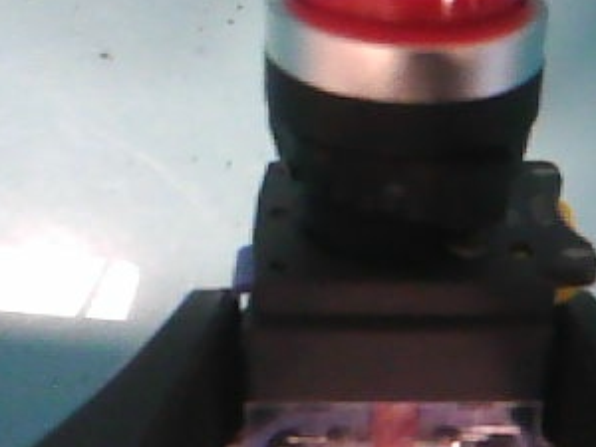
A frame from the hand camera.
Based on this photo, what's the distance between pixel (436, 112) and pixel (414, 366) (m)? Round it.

0.03 metres

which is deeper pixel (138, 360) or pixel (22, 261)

pixel (22, 261)

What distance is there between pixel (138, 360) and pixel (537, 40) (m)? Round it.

0.05 metres

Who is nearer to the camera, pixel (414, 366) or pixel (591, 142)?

pixel (414, 366)

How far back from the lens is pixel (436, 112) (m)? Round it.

0.09 metres

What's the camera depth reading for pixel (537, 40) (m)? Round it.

0.09 metres

